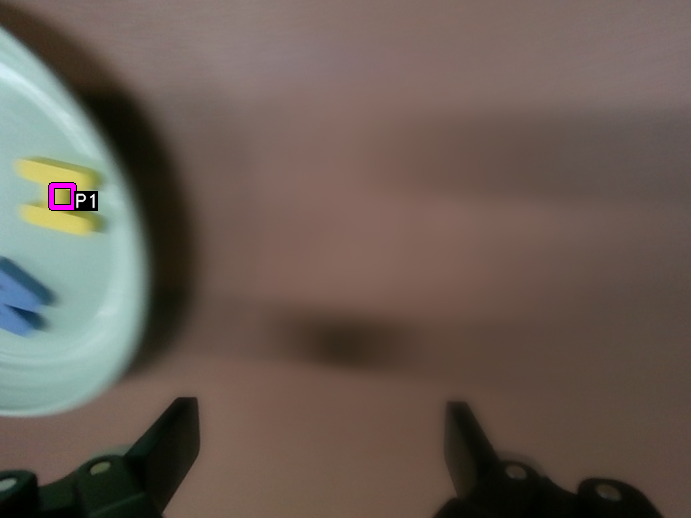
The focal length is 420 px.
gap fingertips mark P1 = 14.8 centimetres
